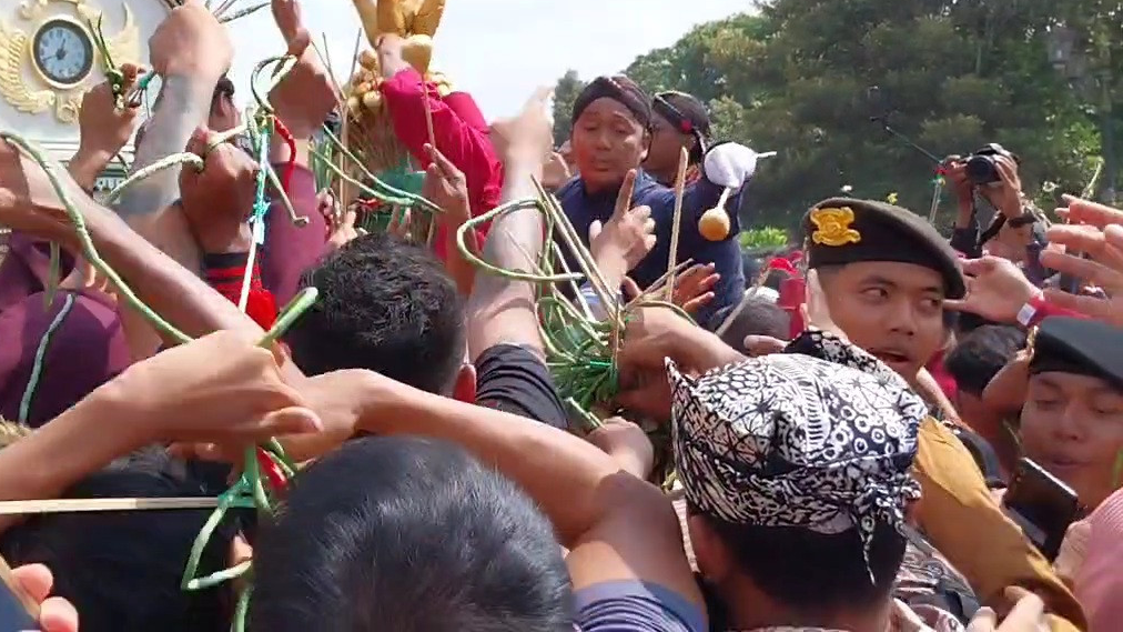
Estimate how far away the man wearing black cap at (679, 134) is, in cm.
452.0
